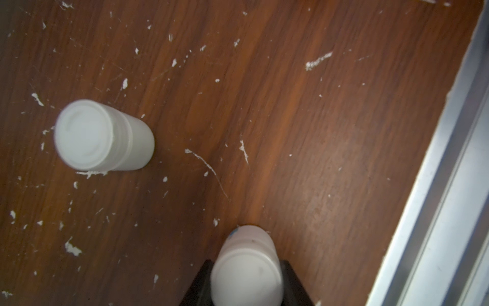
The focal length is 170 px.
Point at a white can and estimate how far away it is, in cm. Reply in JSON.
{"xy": [247, 282], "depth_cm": 7.3}
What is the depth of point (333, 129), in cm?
10.8
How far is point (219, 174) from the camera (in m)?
0.114
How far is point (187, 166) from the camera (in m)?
0.116
